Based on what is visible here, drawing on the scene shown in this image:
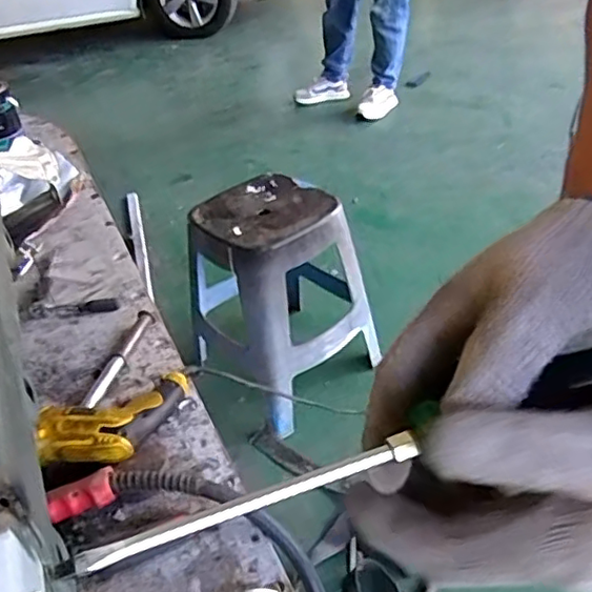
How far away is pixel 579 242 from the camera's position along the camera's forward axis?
0.277 metres

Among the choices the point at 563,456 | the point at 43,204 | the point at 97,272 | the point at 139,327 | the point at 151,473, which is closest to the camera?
the point at 563,456

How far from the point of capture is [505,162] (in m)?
2.423

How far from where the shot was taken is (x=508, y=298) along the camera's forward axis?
0.270 m

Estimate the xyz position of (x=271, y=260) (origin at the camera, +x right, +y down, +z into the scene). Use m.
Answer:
(-0.049, -0.071, 1.285)

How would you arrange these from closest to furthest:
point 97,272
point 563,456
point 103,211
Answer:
point 563,456 → point 97,272 → point 103,211

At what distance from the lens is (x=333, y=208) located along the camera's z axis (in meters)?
1.375

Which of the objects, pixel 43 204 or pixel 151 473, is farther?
pixel 151 473

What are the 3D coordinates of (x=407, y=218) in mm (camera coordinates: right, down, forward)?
(372, -260, 2168)

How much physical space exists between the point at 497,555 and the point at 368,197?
212.2 centimetres

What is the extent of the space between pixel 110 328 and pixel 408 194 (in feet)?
4.883

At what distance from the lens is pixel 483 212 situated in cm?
220.0

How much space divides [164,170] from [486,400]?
8.305 ft

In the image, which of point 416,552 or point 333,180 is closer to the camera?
point 416,552

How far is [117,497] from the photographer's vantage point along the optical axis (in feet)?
2.390

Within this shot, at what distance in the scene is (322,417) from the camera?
150.8 centimetres

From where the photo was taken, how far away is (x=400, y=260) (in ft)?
6.944

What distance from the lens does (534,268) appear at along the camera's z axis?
271 mm

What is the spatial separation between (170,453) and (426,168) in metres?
1.864

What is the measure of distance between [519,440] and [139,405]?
632 mm

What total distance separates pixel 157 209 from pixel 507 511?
7.438ft

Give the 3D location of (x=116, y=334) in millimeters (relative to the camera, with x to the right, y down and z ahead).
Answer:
(-281, 61, 997)
